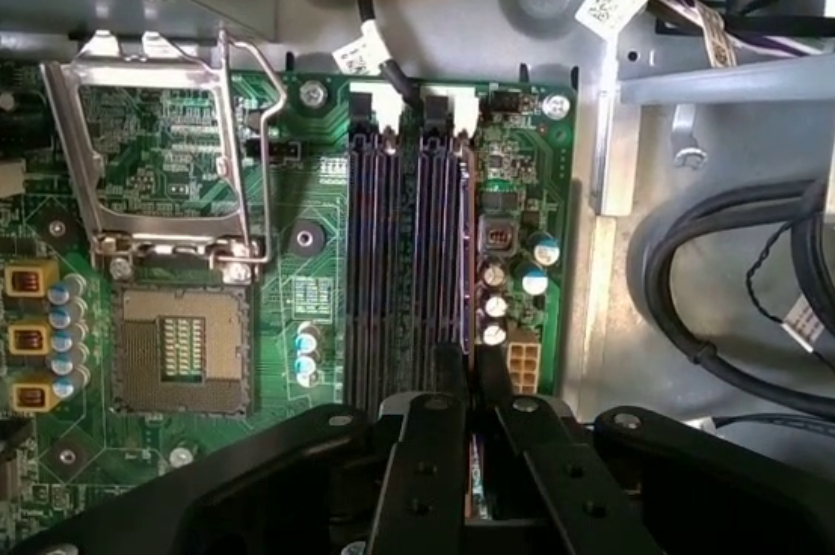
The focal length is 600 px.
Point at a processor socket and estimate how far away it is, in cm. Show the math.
Pixel: (181, 352)
Opposite edges: (115, 349), (250, 351)
Apparent span = √((250 - 115)² + (351 - 349)²) = 135 px
Real span ≈ 4.1 cm
Depth = focal length × real span / apparent span = 600 × 4.1 / 135 = 18.2 cm
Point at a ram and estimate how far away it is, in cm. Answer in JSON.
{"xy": [470, 285], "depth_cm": 17.6}
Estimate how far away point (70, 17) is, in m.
0.136
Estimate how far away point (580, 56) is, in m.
0.187
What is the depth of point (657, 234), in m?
0.201
